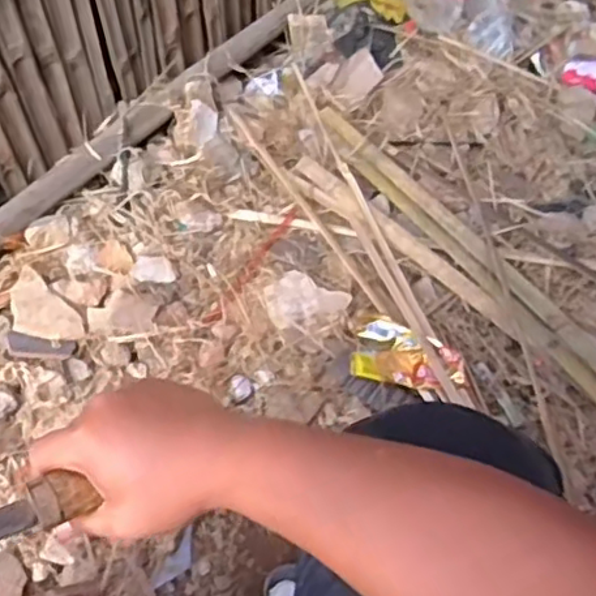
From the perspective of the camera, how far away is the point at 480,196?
1088mm

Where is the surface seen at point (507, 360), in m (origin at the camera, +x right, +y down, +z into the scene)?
(0.270, 0.081, 0.978)

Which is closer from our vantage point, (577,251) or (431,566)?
(431,566)

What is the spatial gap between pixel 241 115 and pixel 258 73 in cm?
16.2

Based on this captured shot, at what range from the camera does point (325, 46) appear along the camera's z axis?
1.287 metres

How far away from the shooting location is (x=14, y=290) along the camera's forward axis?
92.7cm

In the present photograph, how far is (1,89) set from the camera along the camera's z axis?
3.005 feet

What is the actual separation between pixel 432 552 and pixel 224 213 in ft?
2.485

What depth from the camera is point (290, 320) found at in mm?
990

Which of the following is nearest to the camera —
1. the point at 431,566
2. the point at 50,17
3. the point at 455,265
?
the point at 431,566

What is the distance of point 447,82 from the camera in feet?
4.041

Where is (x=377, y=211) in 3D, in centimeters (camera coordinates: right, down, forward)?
(11.3, -12.5, 106.9)

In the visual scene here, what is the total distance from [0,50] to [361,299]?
1.844 feet

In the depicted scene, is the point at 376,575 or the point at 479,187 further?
the point at 479,187

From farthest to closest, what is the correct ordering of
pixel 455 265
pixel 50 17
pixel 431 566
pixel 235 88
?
pixel 235 88 > pixel 455 265 > pixel 50 17 > pixel 431 566

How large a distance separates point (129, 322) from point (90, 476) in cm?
53.6

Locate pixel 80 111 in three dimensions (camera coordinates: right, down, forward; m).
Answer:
(-0.317, -0.271, 1.046)

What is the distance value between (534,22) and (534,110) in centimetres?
21.7

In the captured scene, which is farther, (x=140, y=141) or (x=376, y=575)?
(x=140, y=141)

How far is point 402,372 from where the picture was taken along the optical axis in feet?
3.112

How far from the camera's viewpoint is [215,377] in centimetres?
94.4

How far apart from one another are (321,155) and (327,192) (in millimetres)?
71

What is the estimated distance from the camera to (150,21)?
106.0 cm
